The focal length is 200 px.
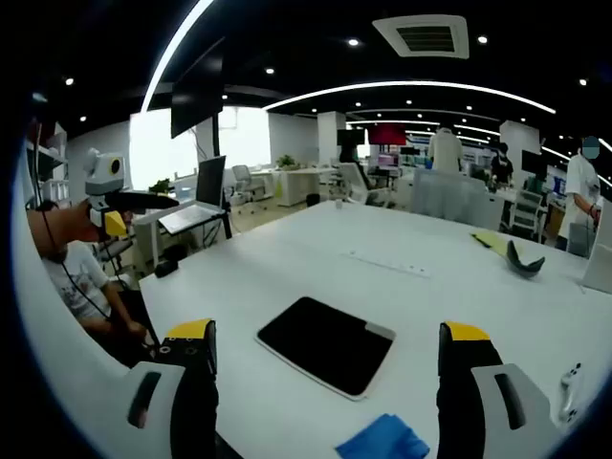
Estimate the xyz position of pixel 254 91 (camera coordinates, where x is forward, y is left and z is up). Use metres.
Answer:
(3.589, 1.472, 3.289)

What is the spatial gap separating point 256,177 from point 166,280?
14.009 ft

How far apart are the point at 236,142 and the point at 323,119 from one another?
2951 millimetres

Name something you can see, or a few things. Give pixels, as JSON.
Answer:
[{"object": "mirror", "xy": [325, 344]}, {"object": "cloth", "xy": [382, 440]}]

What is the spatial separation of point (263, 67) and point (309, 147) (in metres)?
3.884

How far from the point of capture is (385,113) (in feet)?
18.621

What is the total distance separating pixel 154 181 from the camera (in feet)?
10.225

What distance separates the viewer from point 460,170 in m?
1.903

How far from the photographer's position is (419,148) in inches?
209.14

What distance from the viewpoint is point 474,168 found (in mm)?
2444

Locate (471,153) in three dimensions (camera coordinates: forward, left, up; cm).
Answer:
(458.8, -478.0, 254.8)

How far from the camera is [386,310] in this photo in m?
0.408

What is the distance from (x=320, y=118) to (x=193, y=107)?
6.181 metres

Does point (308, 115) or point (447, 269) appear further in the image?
point (308, 115)

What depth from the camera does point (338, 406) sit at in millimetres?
216

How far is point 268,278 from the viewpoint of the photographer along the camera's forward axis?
0.539 metres

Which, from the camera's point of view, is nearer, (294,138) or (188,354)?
(188,354)

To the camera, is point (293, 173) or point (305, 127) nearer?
point (293, 173)
